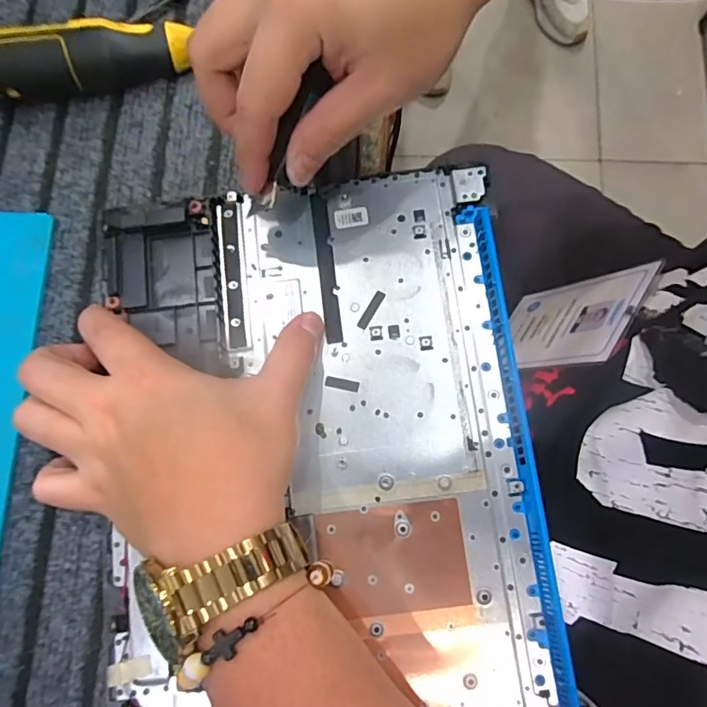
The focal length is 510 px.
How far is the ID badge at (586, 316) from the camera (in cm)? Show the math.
Edge pixels: (509, 325), (657, 285)
Actual span ≈ 12.1 cm
Span in pixels = √((657 - 509)² + (325 - 285)²) = 153 px
Distance = focal length · actual span / span in pixels = 510 · 12.1 / 153 = 40.3 cm
